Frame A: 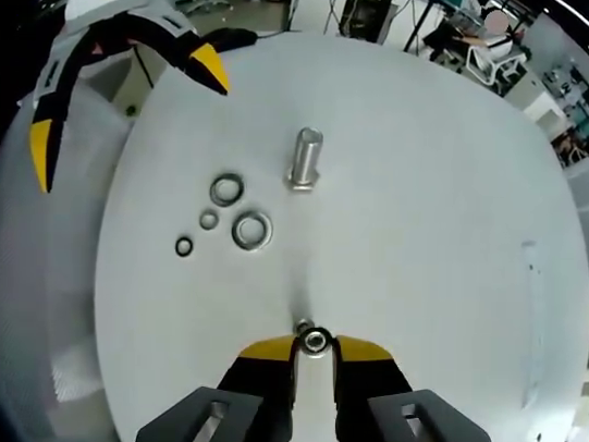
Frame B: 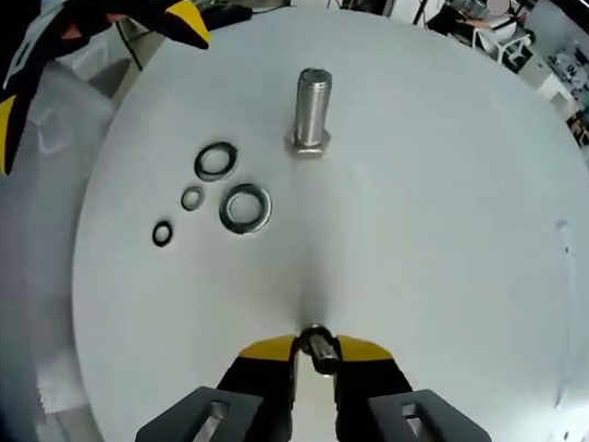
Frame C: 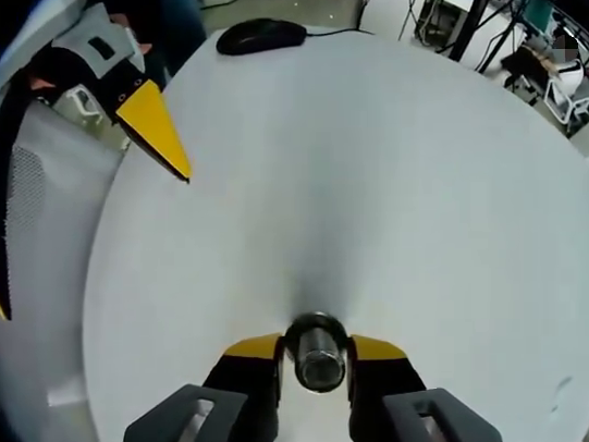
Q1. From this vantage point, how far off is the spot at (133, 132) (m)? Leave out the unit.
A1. 0.074

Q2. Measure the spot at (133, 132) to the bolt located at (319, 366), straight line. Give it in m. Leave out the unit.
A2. 0.118

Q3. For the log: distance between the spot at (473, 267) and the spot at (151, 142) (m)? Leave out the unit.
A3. 0.218

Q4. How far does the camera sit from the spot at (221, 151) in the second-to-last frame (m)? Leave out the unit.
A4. 0.169

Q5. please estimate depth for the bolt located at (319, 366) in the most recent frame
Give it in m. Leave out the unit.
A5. 0.071

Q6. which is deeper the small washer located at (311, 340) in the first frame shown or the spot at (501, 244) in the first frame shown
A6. spot at (501, 244) in the first frame shown

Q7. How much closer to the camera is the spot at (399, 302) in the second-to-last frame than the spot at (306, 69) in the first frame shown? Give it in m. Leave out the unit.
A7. 0.164

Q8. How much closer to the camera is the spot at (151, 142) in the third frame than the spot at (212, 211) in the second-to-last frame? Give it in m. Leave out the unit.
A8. 0.075

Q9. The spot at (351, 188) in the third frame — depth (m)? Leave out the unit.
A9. 0.162

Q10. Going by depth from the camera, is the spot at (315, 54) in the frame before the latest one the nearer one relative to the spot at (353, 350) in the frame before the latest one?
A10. No.

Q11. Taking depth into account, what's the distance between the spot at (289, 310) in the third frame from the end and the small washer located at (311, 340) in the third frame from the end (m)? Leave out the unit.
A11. 0.061

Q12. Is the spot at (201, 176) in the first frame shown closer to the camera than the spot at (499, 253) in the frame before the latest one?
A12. No.

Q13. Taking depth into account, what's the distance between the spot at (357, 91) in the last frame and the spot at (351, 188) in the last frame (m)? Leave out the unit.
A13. 0.109

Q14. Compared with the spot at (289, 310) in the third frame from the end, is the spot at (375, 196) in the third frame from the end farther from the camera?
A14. Yes.

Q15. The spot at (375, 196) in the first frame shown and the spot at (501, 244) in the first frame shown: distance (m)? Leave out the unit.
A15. 0.211

